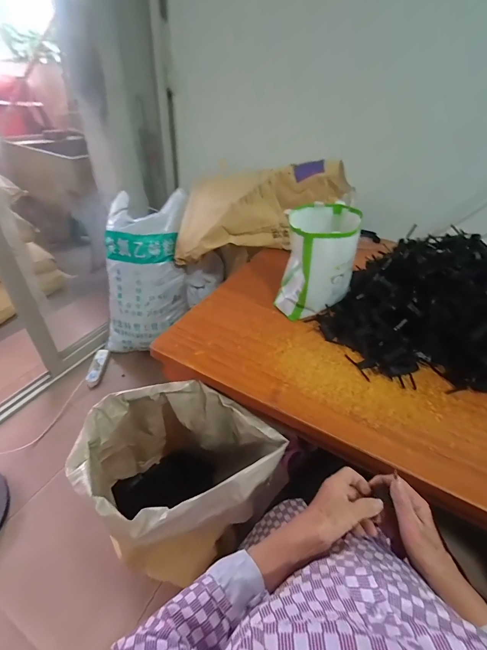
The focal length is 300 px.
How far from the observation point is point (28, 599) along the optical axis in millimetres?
821

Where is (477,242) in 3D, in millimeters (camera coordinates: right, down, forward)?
(539, -189, 691)

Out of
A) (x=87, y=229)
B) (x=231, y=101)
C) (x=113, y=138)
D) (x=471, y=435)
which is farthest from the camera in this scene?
(x=87, y=229)

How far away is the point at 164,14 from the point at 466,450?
1.635 meters

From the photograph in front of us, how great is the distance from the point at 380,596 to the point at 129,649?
23.5 centimetres

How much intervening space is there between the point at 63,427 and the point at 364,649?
1256 millimetres

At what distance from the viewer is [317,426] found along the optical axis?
1.825ft

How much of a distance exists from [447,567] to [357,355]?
0.404 m

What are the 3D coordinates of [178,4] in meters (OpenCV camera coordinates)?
(-0.236, -1.166, 1.094)

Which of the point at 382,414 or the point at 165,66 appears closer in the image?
the point at 382,414

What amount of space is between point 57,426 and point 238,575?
1.093m

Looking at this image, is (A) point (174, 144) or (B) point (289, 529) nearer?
(B) point (289, 529)

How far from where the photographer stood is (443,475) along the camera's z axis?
49.6cm

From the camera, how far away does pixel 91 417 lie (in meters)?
0.578

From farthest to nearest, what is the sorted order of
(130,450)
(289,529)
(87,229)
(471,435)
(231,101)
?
(87,229), (231,101), (130,450), (471,435), (289,529)

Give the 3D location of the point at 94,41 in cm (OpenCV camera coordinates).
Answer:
(-58.1, -110.6, 117.1)

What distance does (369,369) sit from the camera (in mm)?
669

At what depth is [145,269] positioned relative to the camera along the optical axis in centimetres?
123.5

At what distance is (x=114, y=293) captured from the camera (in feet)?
4.201

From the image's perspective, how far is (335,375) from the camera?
65.5 cm

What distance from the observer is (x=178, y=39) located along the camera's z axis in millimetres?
1159

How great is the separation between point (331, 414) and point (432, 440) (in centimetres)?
18.2

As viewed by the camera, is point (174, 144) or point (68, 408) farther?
point (174, 144)
